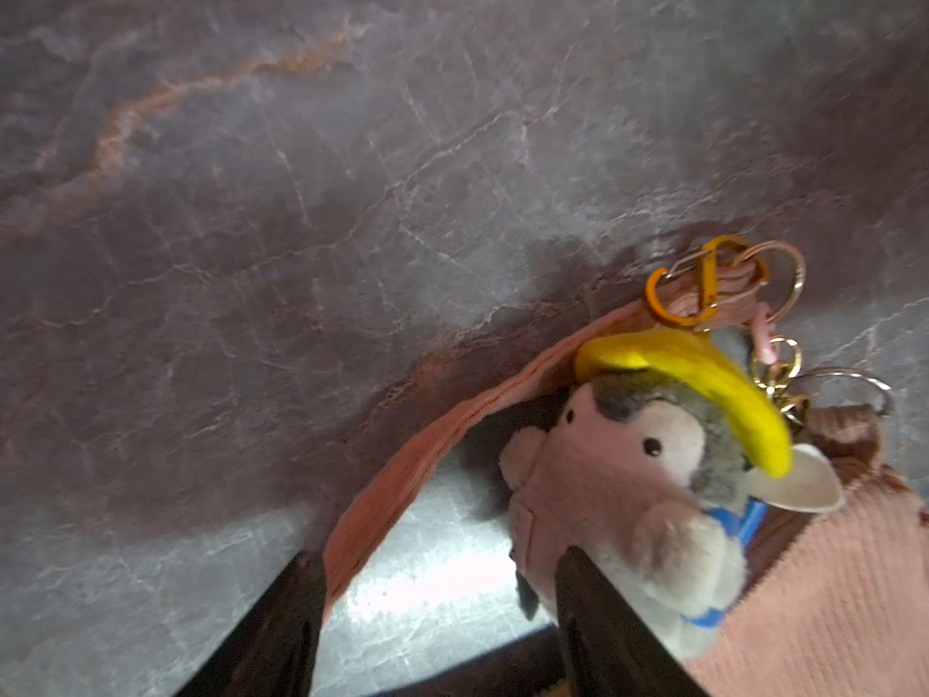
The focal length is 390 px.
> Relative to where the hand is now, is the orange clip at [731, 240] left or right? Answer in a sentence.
Aligning the TCP with the orange clip at [731, 240] requires a shift to the right.
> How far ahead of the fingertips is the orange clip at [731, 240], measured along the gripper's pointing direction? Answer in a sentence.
Measured along the approach axis, the fingertips are short of the orange clip at [731, 240] by 3.6 inches.
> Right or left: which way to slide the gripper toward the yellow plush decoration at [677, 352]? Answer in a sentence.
In the photo, the yellow plush decoration at [677, 352] is found to the right of the gripper.
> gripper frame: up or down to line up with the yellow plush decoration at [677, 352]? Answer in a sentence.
To aim directly at the yellow plush decoration at [677, 352], the end effector must shift, in its own frame, up.
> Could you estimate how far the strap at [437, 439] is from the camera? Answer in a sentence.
From the lens, the strap at [437, 439] is about 4.7 inches away.
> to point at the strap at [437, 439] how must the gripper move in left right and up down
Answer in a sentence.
To line the gripper up with the strap at [437, 439], it should move 0.0 inches left and 0.4 inches up.
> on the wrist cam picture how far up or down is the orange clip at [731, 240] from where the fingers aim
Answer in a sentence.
The up/down move of the end effector in its own frame that lines it up with the orange clip at [731, 240] is 2.1 inches up.
